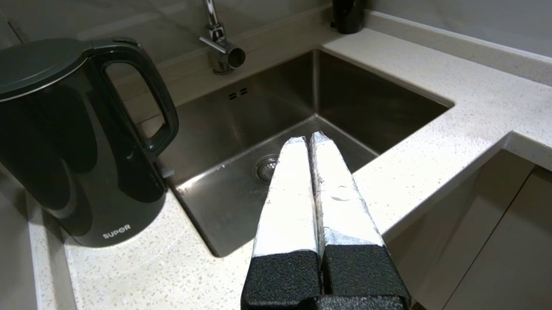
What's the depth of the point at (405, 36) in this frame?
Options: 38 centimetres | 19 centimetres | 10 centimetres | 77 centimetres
77 centimetres

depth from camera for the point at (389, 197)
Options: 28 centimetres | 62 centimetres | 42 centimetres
42 centimetres

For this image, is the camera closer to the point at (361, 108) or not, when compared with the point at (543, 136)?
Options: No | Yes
No

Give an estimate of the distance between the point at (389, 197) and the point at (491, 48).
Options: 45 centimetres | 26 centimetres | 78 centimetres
45 centimetres

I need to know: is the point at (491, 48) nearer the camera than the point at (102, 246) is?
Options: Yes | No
No

